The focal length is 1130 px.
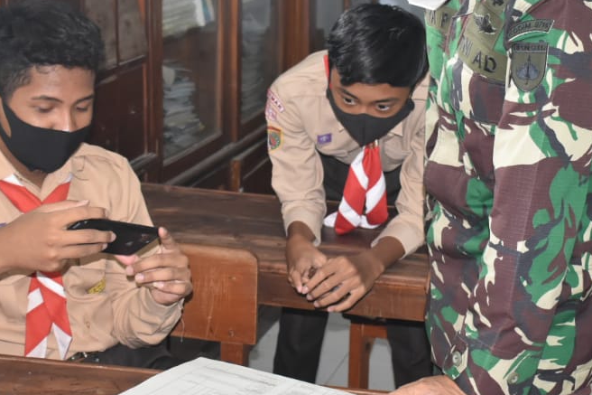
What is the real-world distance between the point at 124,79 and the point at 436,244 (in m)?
1.57

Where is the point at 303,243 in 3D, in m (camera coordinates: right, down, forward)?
(0.02, 0.09, 2.34)

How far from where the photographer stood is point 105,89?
9.96 ft

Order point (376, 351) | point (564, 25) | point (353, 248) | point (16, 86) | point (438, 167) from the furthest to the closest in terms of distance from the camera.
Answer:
point (376, 351) → point (353, 248) → point (16, 86) → point (438, 167) → point (564, 25)

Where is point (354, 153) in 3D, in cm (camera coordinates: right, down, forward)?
(15, -11, 282)

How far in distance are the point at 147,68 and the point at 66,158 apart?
122cm

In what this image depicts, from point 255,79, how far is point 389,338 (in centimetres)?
183

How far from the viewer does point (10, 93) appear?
2.06m

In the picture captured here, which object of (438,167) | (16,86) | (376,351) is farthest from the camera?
(376,351)

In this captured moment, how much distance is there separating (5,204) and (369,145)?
0.91m

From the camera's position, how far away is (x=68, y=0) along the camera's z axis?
282cm

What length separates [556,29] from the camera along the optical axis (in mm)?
1456

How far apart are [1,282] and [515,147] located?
1.05 meters

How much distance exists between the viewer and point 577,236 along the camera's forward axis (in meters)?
1.53

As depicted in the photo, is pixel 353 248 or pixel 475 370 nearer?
pixel 475 370

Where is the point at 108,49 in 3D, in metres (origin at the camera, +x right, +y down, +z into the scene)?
(-0.51, -0.40, 3.05)

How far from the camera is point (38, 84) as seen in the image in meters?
2.04

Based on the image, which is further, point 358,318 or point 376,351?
point 376,351

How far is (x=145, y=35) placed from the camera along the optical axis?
10.7 feet

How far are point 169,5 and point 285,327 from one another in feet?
4.07

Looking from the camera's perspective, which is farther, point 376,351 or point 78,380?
point 376,351

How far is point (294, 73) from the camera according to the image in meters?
2.64

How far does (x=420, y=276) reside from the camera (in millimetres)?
2284
